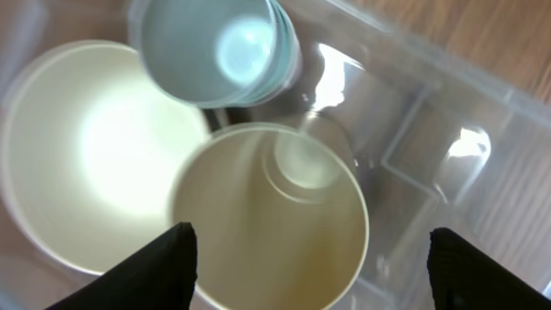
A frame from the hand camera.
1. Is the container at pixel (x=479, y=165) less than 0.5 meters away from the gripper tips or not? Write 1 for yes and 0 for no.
1
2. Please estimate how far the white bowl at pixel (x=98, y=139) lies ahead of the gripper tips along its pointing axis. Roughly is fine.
~0.20 meters
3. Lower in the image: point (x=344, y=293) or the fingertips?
Point (x=344, y=293)
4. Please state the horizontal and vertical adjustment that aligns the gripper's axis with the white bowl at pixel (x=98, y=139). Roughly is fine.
Left: 0.19 meters, then down: 0.09 meters
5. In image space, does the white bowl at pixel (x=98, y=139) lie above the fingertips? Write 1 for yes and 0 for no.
1
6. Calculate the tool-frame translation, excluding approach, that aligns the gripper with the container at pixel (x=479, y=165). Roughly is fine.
Right: 0.14 meters, then down: 0.10 meters
